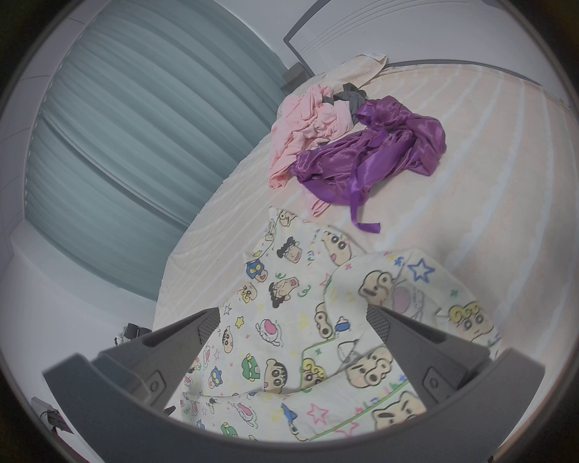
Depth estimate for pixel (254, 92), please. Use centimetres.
104.4 centimetres.
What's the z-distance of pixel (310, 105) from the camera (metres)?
0.351 metres.
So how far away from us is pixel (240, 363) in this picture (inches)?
8.4 inches.
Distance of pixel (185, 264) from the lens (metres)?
0.719 metres.
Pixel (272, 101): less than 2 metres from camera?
Yes.
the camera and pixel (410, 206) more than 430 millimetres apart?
No.
